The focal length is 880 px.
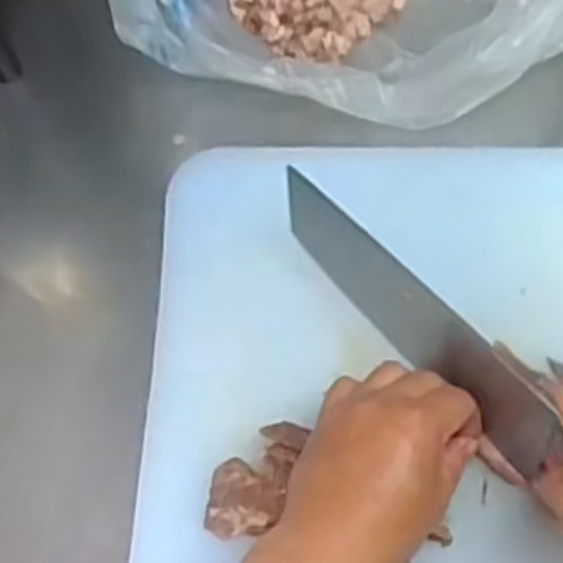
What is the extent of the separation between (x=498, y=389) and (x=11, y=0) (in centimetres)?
46.1

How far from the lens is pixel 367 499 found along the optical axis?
1.302ft

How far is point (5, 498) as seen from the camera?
629 mm

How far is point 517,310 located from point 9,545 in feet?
1.268

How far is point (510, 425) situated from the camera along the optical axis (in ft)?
1.569

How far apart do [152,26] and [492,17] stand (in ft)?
0.736

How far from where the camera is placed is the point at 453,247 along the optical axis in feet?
1.819

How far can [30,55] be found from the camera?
718 millimetres

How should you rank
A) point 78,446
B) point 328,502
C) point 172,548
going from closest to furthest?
point 328,502
point 172,548
point 78,446

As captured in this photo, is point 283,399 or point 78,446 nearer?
point 283,399

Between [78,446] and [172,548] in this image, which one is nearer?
[172,548]

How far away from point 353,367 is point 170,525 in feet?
0.450

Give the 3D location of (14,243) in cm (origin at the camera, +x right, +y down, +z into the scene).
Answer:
(-18.3, -2.2, 66.0)

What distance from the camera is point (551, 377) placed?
1.647 ft

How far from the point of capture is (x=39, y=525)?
25.78 inches

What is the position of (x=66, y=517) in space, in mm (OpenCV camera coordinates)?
(-162, 181, 679)

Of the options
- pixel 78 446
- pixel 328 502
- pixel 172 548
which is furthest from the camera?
pixel 78 446

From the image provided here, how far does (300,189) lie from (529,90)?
275 mm

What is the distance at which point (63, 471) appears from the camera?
26.87 inches

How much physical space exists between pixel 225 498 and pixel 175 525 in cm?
3.7

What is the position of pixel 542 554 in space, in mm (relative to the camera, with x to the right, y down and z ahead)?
(146, 153, 460)

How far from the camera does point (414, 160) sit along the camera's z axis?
59.1 cm
